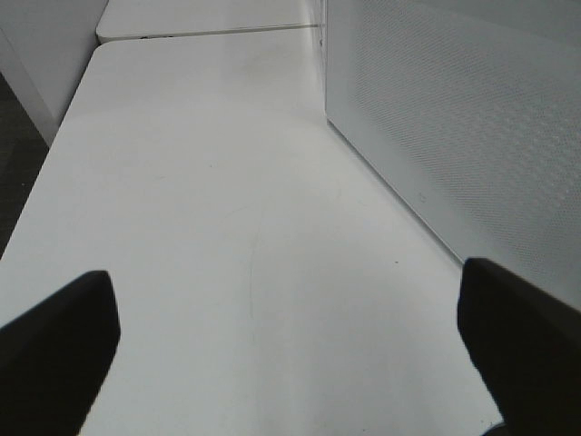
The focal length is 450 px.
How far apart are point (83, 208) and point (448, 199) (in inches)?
14.05

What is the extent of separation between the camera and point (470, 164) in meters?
0.330

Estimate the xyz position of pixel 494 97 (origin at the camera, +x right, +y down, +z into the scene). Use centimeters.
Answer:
(13.1, -6.4, 28.7)

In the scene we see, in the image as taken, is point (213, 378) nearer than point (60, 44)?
Yes

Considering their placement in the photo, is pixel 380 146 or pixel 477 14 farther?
pixel 380 146

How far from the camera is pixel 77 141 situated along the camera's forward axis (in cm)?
53.8

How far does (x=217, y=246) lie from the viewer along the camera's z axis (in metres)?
0.425

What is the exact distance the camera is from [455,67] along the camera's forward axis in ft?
1.010

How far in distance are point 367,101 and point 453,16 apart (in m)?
0.143

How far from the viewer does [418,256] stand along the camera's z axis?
0.404 metres

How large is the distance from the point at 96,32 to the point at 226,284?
1.684 ft

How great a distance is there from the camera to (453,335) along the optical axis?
1.163 ft

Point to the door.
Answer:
(454, 118)

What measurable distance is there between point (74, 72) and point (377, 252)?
0.488 meters

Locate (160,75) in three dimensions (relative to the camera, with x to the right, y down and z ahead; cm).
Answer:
(-17.7, -16.8, 61.9)

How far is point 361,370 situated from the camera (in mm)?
341

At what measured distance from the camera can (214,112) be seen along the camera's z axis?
55.9cm

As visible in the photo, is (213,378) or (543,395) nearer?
(543,395)
